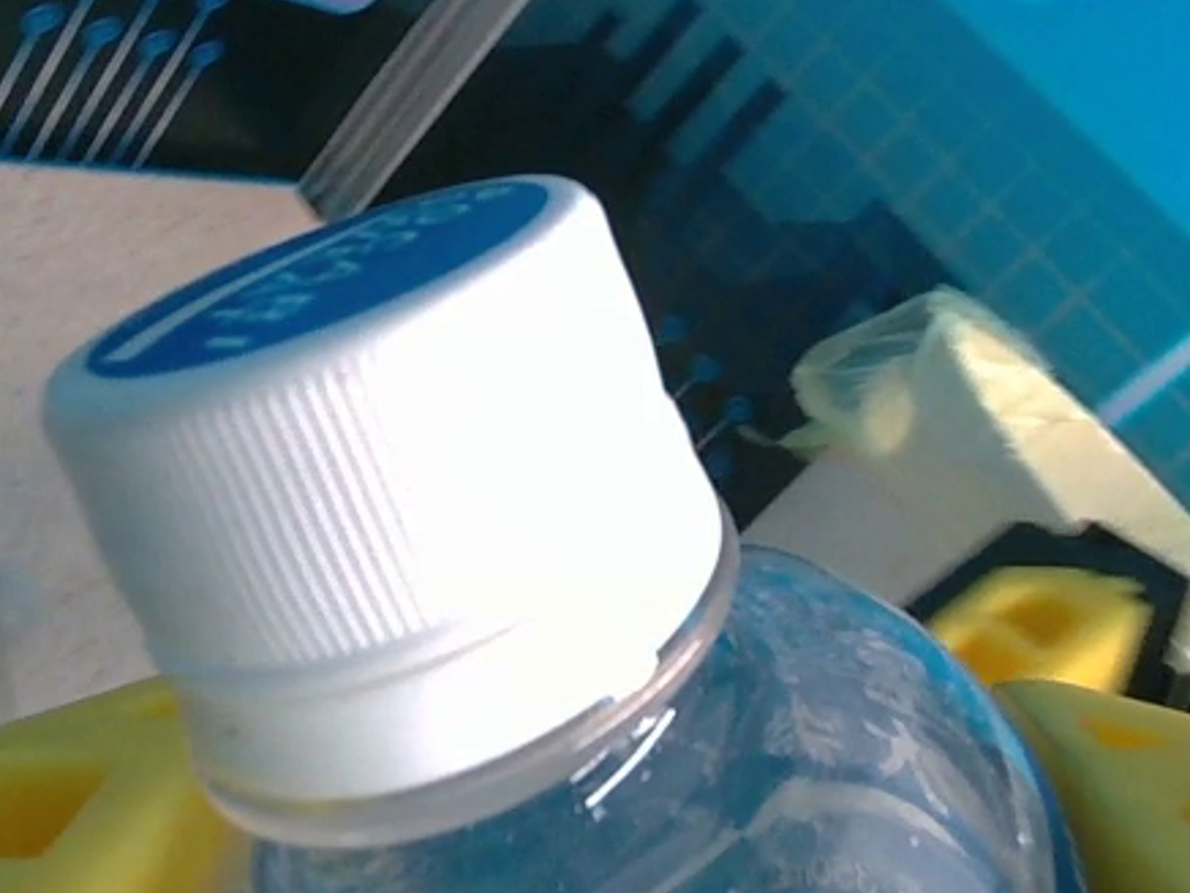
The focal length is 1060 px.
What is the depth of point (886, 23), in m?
0.663
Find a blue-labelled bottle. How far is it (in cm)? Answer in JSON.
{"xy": [529, 731], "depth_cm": 5.3}
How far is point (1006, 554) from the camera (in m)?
0.168
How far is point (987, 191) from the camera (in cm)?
64.5
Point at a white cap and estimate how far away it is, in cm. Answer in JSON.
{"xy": [398, 496], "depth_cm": 5.1}
